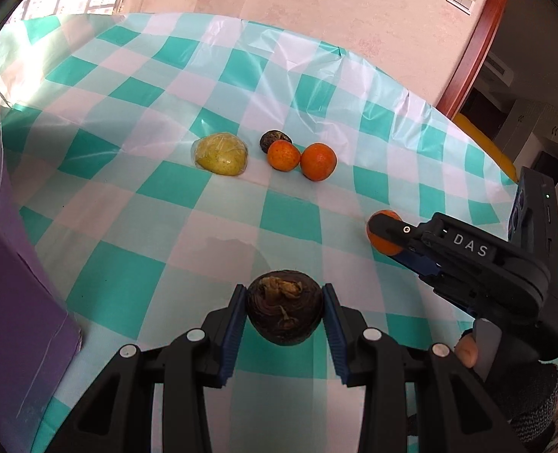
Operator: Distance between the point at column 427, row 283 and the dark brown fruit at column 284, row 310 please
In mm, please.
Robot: 146 mm
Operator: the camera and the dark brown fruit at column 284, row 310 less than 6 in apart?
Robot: yes
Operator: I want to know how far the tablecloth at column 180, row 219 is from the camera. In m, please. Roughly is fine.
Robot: 0.17 m
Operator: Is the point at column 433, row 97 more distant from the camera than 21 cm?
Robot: yes
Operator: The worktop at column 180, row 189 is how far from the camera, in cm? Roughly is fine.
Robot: 19 cm
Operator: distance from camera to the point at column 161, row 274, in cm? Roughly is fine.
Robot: 13 cm
